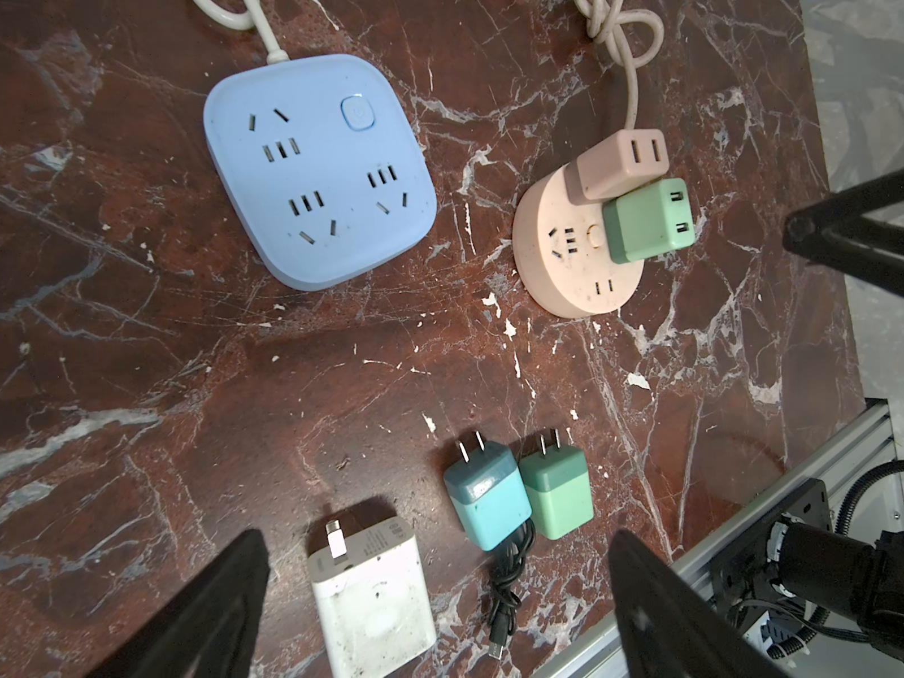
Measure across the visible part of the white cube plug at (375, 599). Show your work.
Real size ≈ 5.4 cm
Edges: (318, 613), (426, 588)
Apparent size = √((426 - 318)² + (613 - 588)²) = 111 px
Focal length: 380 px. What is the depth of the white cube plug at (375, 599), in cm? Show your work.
Distance from the camera = focal length × real size / apparent size = 380 × 5.4 / 111 = 18.5 cm
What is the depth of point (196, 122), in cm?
19.3
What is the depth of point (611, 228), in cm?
26.4
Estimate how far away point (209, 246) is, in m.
0.19
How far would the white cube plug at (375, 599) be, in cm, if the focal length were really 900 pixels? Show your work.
Distance from the camera = focal length × real size / apparent size = 900 × 5.4 / 111 = 43.8 cm
